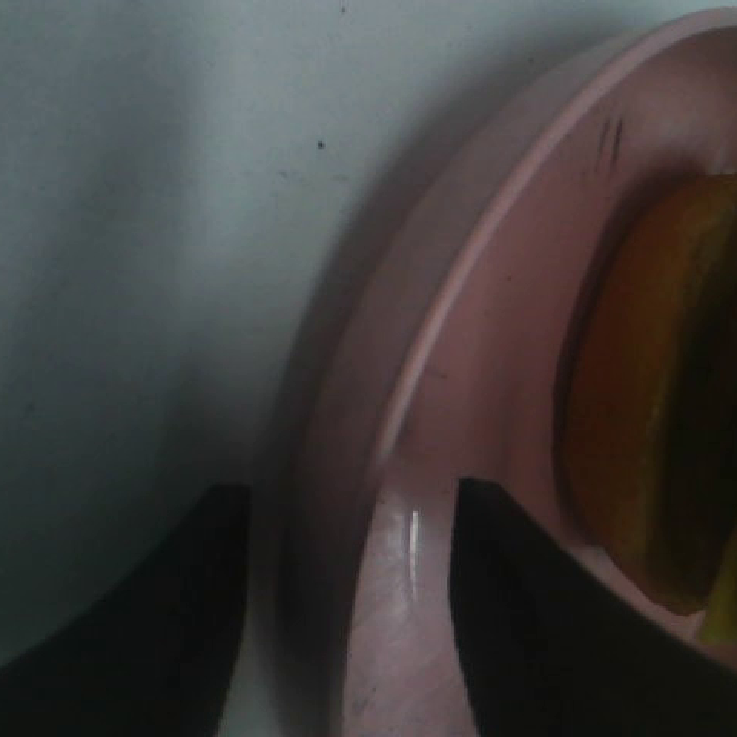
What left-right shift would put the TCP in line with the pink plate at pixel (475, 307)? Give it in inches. 1.0 in right.
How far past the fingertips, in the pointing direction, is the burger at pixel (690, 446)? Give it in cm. 3.1 cm.
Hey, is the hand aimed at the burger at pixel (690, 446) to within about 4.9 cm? No.
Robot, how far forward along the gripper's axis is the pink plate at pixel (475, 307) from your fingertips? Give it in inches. 1.5 in.
